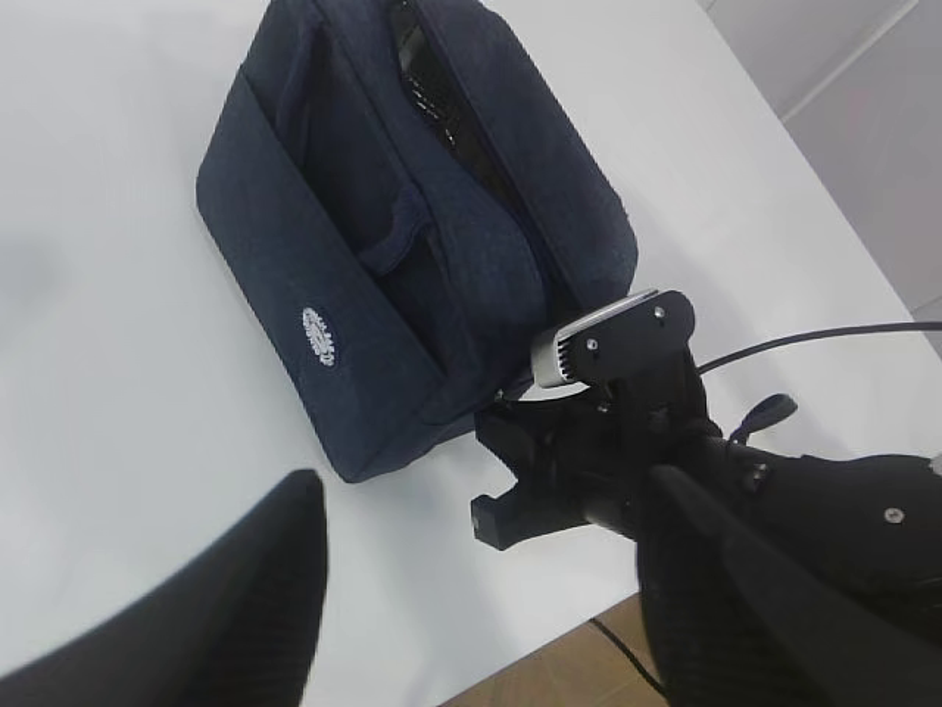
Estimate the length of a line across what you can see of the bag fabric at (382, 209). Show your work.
Actual size ≈ 21.5 cm
Edge pixels: (240, 285), (564, 114)
Size in the image = sqrt((564 - 240)^2 + (285 - 114)^2) = 366 px
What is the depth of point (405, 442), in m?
0.366
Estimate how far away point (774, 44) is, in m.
1.096
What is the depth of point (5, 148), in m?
0.426
